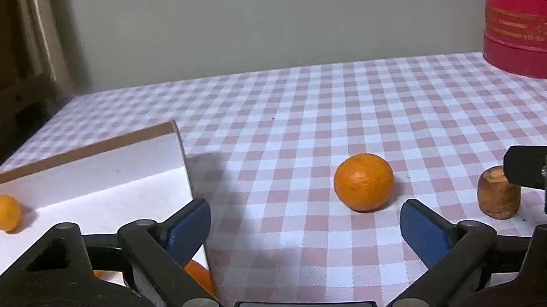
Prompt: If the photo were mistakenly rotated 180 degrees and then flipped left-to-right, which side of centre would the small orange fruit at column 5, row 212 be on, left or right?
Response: left

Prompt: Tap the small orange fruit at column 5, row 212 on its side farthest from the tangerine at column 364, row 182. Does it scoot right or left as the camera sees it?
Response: right

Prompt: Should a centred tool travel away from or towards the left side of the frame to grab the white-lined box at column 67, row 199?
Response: towards

